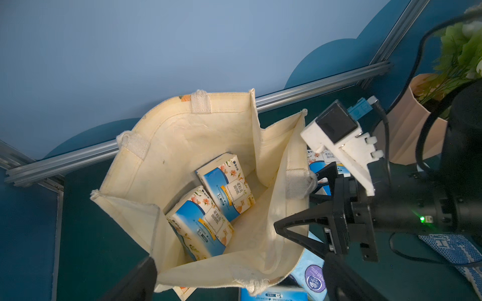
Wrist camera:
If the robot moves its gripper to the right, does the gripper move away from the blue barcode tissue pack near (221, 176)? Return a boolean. true
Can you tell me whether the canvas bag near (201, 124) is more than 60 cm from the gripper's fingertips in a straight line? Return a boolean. false
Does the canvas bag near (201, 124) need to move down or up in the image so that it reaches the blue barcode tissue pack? down
